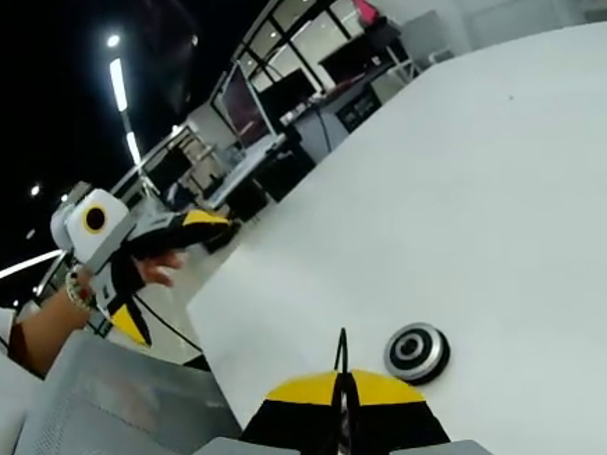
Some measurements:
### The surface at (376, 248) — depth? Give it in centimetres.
31.7 cm

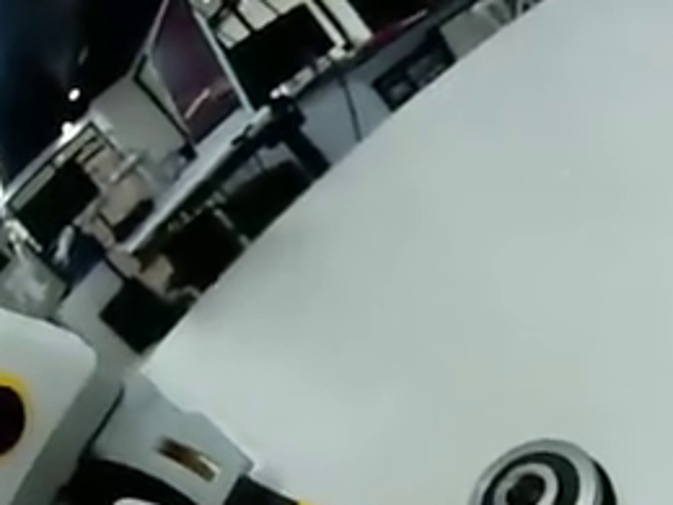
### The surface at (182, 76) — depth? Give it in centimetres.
85.7 cm

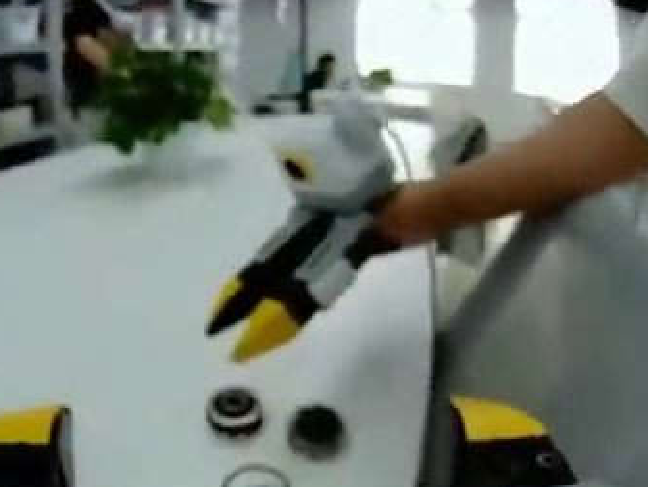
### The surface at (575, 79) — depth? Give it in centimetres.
424.9 cm

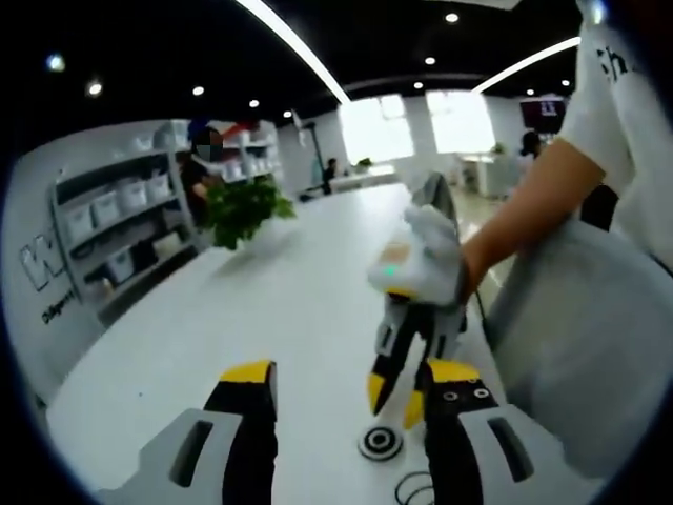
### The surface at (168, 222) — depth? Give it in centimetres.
211.7 cm

